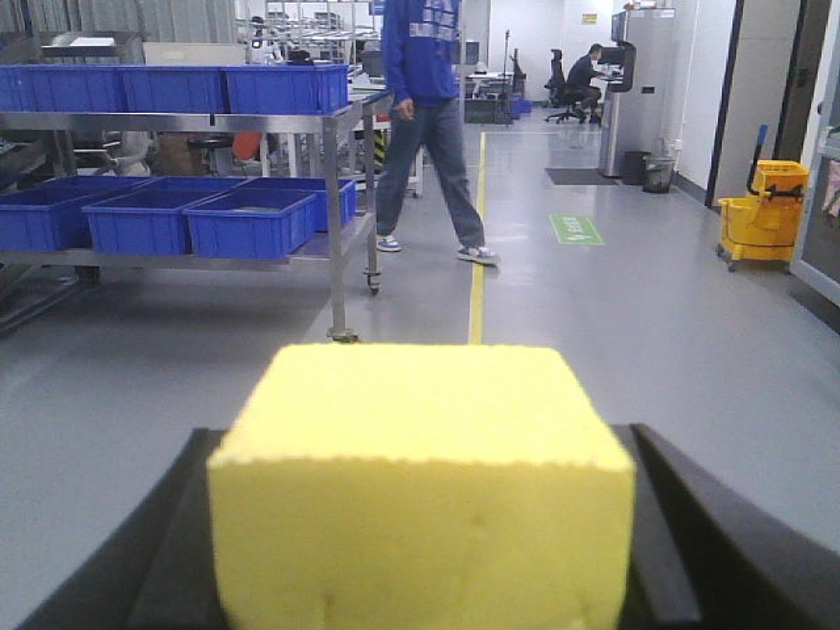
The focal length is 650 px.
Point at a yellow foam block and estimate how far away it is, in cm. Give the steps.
Location: (420, 487)
Endpoints: (209, 486), (634, 486)
Span in pixels = 634 - 209 = 425 px
True span: about 4.8 cm
Depth = focal length * true span / span in pixels = 650 * 4.8 / 425 = 7.3 cm
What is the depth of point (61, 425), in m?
1.947
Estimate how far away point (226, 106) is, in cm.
216.7
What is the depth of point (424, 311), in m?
2.766
